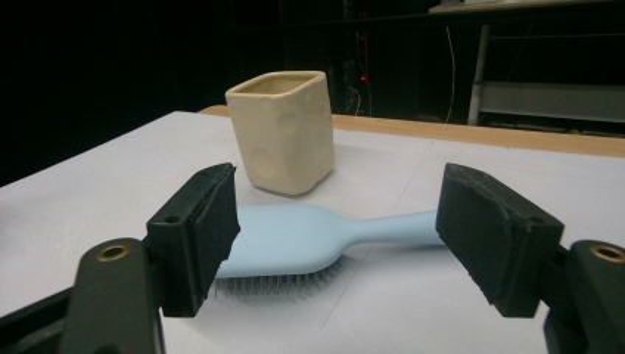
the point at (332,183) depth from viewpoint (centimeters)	34
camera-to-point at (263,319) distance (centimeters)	21
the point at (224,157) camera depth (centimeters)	43
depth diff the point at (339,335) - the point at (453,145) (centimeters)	-18
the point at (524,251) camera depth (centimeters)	7
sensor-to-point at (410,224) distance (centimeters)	23
